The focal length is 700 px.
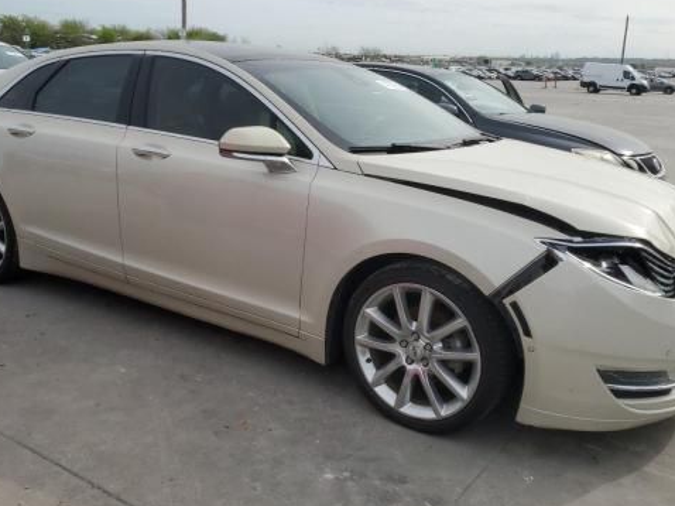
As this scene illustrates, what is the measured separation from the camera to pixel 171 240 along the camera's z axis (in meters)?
3.60

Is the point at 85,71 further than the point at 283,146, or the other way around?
the point at 85,71

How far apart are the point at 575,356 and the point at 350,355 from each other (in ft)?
3.27

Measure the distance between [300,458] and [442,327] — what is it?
79cm

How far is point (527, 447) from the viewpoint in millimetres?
3031

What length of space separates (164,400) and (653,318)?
212cm

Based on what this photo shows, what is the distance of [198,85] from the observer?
3632 mm

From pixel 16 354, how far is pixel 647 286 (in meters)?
3.04

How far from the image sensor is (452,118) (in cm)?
421

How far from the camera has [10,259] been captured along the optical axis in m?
4.44

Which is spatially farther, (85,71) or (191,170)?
(85,71)

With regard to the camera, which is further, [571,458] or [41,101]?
[41,101]

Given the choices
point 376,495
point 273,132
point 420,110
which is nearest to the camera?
point 376,495

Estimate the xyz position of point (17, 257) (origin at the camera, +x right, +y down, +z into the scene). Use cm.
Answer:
(-204, 3, 443)

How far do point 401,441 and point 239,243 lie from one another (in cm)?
117

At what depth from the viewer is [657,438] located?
3132 mm

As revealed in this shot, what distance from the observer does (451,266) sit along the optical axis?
111 inches

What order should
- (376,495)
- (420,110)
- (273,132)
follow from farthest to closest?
(420,110)
(273,132)
(376,495)

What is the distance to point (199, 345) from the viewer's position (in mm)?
3848

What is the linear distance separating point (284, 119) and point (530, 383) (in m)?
1.60

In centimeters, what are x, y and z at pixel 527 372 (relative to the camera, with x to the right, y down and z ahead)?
(74, 46, 276)

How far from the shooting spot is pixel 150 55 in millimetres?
3839

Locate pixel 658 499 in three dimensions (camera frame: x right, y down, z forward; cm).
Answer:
(121, 93, 272)
